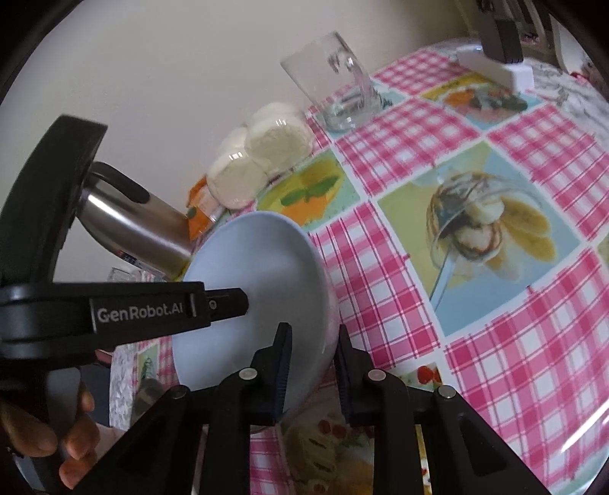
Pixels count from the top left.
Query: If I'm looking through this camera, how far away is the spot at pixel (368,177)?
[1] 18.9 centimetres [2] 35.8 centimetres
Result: 1
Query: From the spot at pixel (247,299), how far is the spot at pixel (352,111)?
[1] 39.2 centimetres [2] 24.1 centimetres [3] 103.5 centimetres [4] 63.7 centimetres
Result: 2
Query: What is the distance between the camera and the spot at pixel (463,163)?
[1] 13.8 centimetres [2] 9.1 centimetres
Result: 1
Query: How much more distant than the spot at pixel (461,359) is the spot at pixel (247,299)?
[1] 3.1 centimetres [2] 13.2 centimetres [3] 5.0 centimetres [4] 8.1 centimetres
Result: 3
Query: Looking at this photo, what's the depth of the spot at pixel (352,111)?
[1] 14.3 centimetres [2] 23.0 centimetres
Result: 2
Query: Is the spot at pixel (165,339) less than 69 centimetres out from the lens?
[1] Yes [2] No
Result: 1
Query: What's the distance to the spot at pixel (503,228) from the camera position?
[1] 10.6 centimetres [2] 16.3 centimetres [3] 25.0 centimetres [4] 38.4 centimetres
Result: 1
